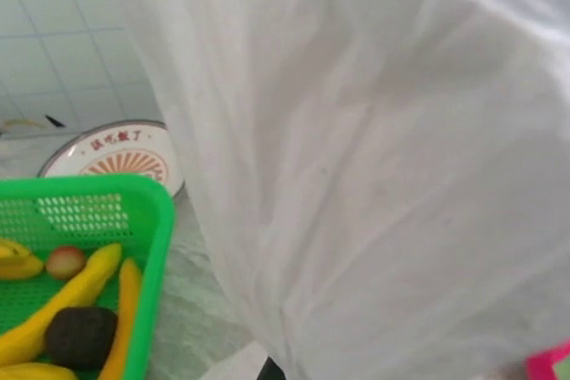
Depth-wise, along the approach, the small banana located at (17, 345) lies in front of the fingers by 0.24 metres.
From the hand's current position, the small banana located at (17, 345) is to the left.
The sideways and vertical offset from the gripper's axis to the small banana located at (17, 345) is 0.25 metres left and 0.24 metres down.
